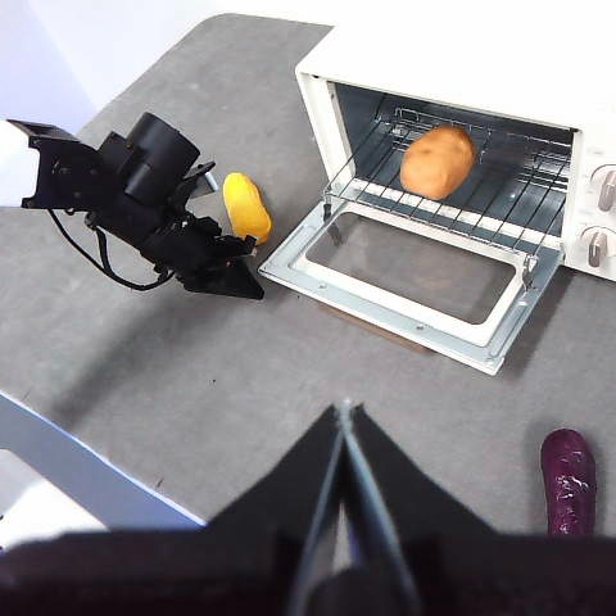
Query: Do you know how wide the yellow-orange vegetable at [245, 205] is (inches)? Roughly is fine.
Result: about 2 inches
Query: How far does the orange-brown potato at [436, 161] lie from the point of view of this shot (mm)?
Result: about 580 millimeters
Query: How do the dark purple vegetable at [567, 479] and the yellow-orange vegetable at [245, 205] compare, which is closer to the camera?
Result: the dark purple vegetable
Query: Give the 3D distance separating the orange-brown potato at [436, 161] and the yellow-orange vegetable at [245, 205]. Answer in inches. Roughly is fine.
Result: about 11 inches
